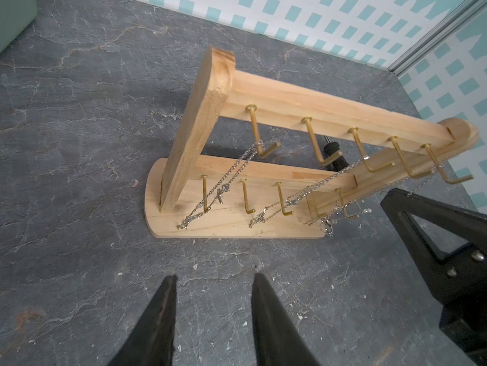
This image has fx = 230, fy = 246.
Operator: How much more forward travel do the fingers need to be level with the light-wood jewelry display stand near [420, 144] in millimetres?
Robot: 109 mm
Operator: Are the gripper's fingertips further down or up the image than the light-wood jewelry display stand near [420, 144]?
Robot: Down
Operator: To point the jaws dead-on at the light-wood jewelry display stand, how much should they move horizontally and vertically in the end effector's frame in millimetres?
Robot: Right 170 mm and up 17 mm
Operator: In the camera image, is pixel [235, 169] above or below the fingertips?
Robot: Above
